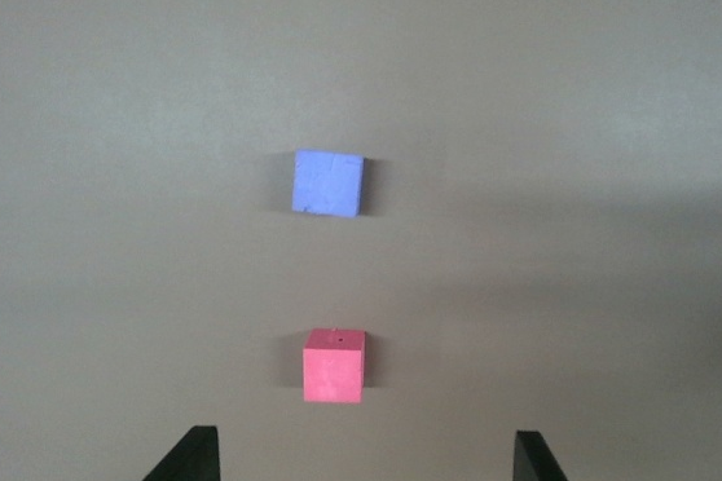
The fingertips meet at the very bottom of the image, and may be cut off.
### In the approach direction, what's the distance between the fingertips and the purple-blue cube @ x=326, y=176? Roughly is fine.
Something like 32 centimeters.

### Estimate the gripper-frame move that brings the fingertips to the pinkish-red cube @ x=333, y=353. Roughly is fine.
Shift 6 centimeters left, 6 centimeters down and 35 centimeters forward.

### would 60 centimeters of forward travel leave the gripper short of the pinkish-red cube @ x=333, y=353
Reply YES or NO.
NO

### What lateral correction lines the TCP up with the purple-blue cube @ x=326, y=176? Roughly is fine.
For the purple-blue cube @ x=326, y=176: 6 centimeters left.

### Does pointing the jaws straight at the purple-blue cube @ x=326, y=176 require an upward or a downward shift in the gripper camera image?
Up, as the camera sees it.

